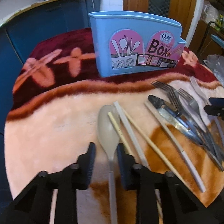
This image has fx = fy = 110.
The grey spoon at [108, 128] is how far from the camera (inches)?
5.0

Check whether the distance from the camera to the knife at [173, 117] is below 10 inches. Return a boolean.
True

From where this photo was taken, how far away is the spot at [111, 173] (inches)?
4.2

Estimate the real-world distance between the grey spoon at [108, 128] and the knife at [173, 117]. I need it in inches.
3.7

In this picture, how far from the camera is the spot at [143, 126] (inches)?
5.3

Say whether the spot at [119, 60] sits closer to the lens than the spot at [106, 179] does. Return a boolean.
False

